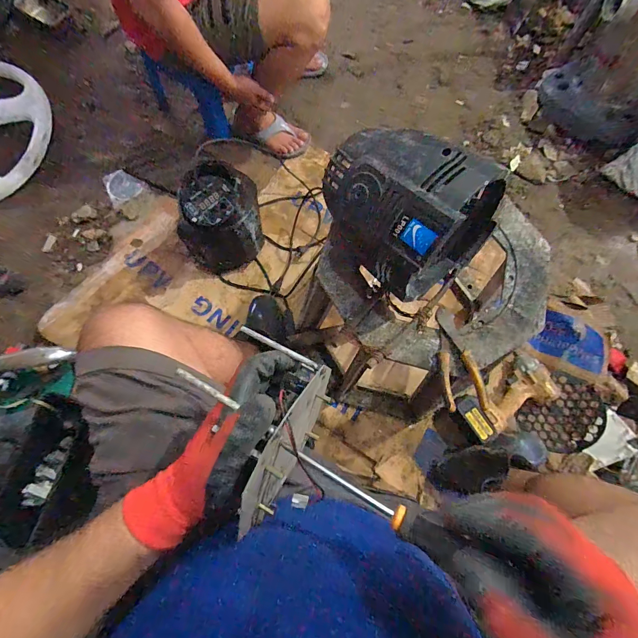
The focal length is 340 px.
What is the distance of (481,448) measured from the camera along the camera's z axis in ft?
2.51

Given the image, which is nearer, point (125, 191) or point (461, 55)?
point (125, 191)

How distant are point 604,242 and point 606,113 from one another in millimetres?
415

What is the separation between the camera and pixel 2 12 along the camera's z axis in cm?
120.5

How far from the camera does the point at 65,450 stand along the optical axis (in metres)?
0.48

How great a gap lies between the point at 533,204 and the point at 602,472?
31.40 inches

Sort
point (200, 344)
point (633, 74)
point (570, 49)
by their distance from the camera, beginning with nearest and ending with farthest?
point (200, 344), point (633, 74), point (570, 49)

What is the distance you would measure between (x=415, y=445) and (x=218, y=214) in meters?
0.72

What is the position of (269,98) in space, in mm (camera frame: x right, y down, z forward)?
(-130, -587, 900)

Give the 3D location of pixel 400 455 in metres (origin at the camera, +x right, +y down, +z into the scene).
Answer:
(0.193, 0.323, 0.801)

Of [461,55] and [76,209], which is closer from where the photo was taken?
[76,209]

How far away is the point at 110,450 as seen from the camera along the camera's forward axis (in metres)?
0.39

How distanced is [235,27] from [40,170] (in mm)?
754

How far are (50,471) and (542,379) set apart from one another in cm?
95.0

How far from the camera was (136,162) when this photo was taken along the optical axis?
1078 millimetres

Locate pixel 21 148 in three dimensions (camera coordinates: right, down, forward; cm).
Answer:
(-93.2, -53.4, 105.9)

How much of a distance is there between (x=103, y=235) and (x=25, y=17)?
0.98m

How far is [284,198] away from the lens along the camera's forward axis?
105.6cm

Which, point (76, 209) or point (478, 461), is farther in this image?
point (76, 209)

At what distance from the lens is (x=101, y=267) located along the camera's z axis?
0.96 metres

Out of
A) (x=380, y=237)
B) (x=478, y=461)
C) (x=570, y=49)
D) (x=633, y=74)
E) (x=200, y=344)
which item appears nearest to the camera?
(x=380, y=237)

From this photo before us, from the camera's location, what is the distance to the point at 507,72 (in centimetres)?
130.5

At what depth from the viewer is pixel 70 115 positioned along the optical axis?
1081 mm
